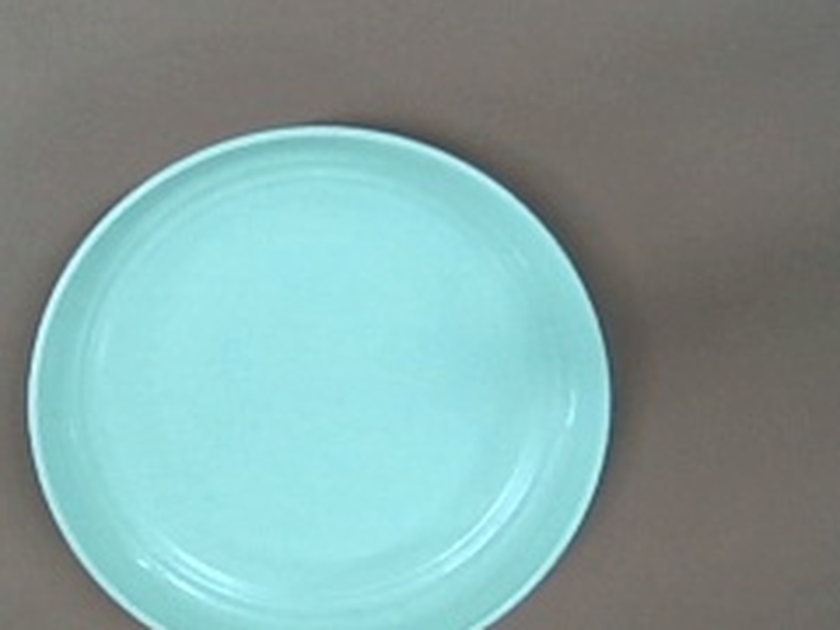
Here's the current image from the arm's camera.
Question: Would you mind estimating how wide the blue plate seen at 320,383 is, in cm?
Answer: 20.0 cm

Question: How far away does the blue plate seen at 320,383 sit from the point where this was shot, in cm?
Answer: 48.1 cm

